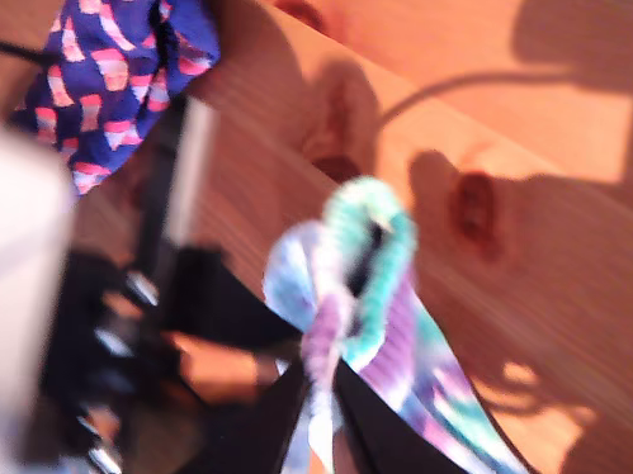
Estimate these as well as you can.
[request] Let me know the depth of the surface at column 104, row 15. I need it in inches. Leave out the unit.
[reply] 10.3
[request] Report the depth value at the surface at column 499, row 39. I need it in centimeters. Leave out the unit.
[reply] 19.2
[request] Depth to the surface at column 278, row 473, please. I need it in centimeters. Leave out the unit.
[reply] 8.4
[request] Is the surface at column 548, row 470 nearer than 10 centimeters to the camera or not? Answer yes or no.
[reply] no
